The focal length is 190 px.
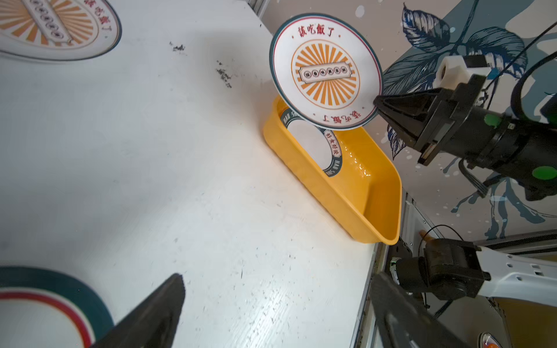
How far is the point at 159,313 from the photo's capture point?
0.246 feet

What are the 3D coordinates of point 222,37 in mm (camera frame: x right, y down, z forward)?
(-130, -294, 464)

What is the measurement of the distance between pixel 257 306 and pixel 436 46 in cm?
62.5

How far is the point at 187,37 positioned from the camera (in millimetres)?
398

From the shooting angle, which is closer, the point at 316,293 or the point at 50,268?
the point at 50,268

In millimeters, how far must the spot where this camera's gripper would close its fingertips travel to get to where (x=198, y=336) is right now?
191

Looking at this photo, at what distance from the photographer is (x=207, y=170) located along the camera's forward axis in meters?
0.302

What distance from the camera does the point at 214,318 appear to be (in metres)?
0.230

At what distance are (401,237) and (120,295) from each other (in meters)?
0.571

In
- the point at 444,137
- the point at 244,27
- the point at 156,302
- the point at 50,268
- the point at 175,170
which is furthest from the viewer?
the point at 244,27

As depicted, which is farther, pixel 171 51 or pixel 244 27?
pixel 244 27

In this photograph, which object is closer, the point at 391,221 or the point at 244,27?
the point at 391,221

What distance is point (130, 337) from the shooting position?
61 mm

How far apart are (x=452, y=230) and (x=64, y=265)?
908mm

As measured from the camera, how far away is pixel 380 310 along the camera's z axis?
0.087 meters

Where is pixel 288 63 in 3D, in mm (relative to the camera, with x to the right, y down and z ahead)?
(16, -143, 280)

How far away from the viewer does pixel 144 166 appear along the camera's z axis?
0.840ft

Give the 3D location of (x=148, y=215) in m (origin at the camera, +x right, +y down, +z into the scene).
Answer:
(-0.156, 0.051, 0.237)

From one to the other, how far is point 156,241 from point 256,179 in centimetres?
16.9

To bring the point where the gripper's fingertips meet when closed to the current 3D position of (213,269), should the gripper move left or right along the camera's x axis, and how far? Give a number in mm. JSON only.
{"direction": "left", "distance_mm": 81}

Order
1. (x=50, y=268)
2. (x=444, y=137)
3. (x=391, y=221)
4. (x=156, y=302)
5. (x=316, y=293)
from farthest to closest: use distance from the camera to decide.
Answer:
(x=391, y=221) → (x=316, y=293) → (x=444, y=137) → (x=50, y=268) → (x=156, y=302)

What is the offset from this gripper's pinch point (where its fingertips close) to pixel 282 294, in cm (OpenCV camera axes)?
(0.8, 12.0, 19.1)

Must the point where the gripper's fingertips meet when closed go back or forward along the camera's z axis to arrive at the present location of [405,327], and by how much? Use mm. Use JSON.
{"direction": "back", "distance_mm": 22}

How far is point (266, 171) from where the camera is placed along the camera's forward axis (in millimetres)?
367

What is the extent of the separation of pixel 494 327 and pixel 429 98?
0.787 m

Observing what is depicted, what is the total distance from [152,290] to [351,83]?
0.364 m

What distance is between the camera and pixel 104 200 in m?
0.219
